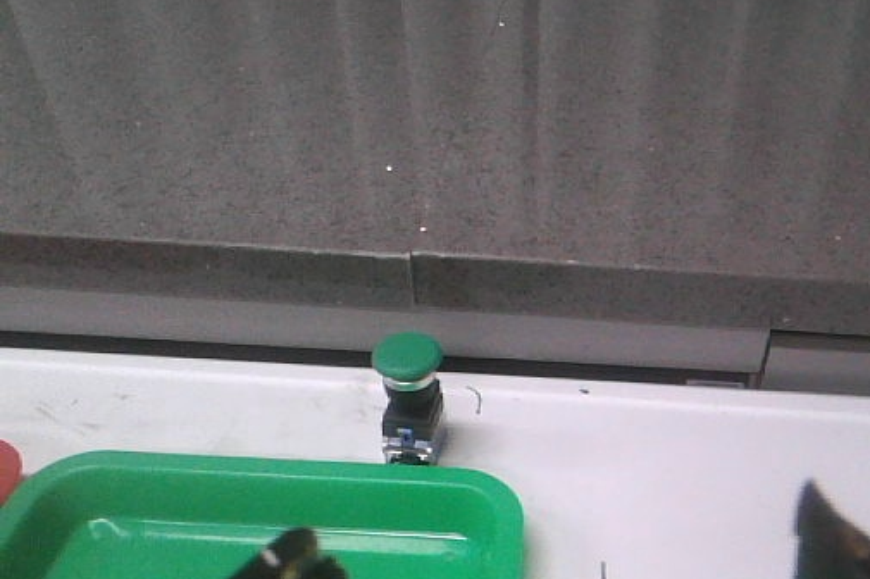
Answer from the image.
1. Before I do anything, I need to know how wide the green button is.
approx. 3.7 centimetres
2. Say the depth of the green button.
approx. 46.3 centimetres
